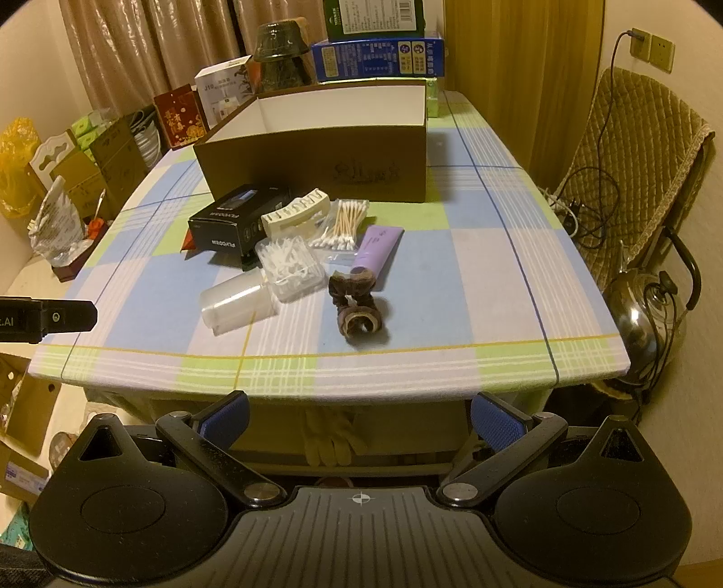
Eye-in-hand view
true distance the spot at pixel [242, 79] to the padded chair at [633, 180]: 97.1 cm.
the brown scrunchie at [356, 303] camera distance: 30.8 cm.
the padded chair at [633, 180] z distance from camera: 58.4 cm.
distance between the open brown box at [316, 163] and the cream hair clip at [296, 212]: 8.6 cm.
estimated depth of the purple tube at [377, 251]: 35.7 cm.
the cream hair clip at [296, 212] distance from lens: 39.7 cm.
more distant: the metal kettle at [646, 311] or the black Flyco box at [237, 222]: The metal kettle.
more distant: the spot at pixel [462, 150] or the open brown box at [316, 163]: The spot at pixel [462, 150].
